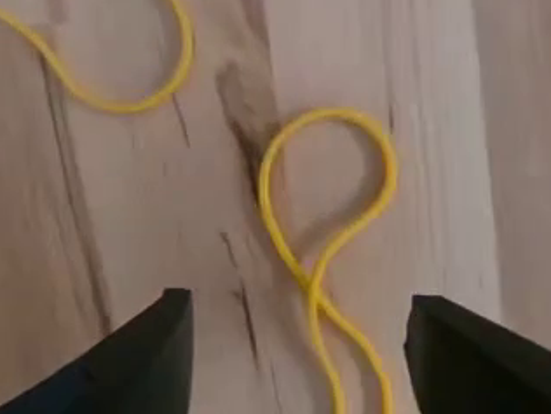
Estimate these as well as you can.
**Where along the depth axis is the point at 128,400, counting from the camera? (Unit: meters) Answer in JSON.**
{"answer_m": 0.065}

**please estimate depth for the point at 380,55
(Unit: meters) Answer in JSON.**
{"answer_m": 0.123}

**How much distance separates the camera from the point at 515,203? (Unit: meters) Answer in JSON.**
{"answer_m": 0.125}

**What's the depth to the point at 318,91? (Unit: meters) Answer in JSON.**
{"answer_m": 0.125}

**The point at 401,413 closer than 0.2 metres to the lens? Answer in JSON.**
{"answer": true}

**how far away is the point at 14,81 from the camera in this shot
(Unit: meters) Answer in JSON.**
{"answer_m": 0.127}

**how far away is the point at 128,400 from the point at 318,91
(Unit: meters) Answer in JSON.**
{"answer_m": 0.081}

